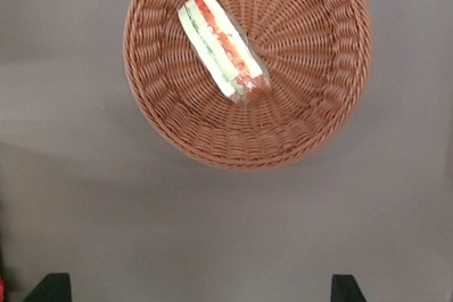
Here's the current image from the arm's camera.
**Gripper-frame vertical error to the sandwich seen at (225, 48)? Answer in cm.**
Up by 9.6 cm

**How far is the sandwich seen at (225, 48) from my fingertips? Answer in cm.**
About 34.6 cm

